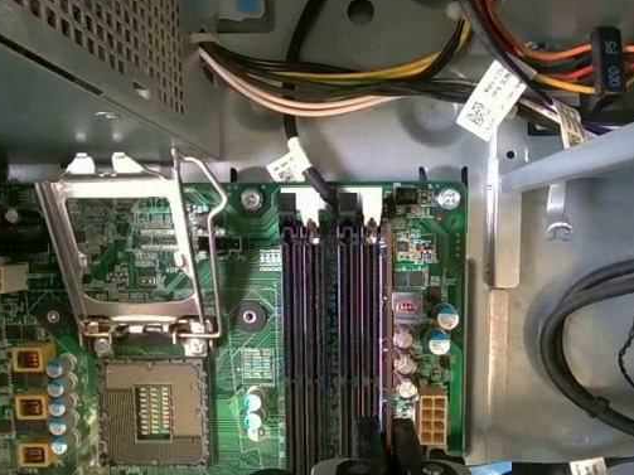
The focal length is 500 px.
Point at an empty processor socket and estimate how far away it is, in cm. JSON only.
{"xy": [155, 412], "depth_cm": 18.9}
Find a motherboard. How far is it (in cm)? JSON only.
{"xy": [426, 261], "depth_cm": 18.4}
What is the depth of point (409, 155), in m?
0.191
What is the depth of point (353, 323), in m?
0.181
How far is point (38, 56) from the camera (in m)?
0.081
